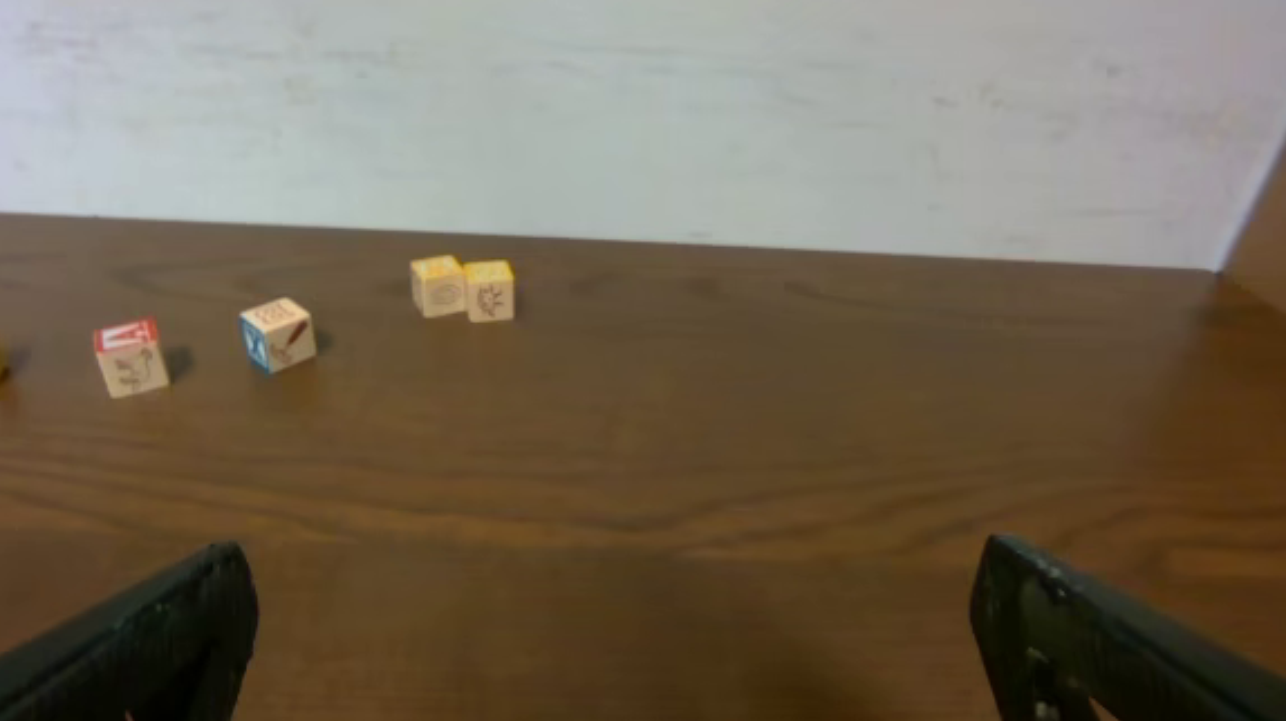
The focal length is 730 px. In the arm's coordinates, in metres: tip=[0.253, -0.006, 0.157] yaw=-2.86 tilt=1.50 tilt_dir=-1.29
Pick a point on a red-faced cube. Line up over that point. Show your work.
Red-faced cube: at (131, 357)
Going straight down, the gripper lands: below the picture
Error right in the picture ~ -0.249 m
Error up in the picture ~ 0.268 m
Picture right, in the arm's axes = (cos(yaw), sin(yaw)) = (cos(-2.86), sin(-2.86)) = (-0.961, -0.278)
Picture up, in the arm's axes = (-sin(yaw), cos(yaw)) = (0.278, -0.961)
Move = error right * picture right + error up * picture up = -0.249 * (-0.961, -0.278) + 0.268 * (0.278, -0.961) = (0.314, -0.188) m
New position = tip + move = (0.253, -0.006) + (0.314, -0.188) = (0.567, -0.194) m
Distance to move = sqrt(0.314**2 + (-0.188)**2) = 0.366 m
Lined up already (within 0.02 m)? 0.366 >= 0.02, so no
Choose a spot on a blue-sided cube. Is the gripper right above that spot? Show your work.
Blue-sided cube: at (278, 336)
Going straight down, the gripper lands: below the picture
Error right in the picture ~ -0.179 m
Error up in the picture ~ 0.294 m
Picture right, in the arm's axes = (cos(yaw), sin(yaw)) = (cos(-2.86), sin(-2.86)) = (-0.961, -0.278)
Picture up, in the arm's axes = (-sin(yaw), cos(yaw)) = (0.278, -0.961)
Move = error right * picture right + error up * picture up = -0.179 * (-0.961, -0.278) + 0.294 * (0.278, -0.961) = (0.254, -0.233) m
New position = tip + move = (0.253, -0.006) + (0.254, -0.233) = (0.507, -0.239) m
Distance to move = sqrt(0.254**2 + (-0.233)**2) = 0.345 m
Lined up (within 0.02 m)? 0.345 >= 0.02, so no
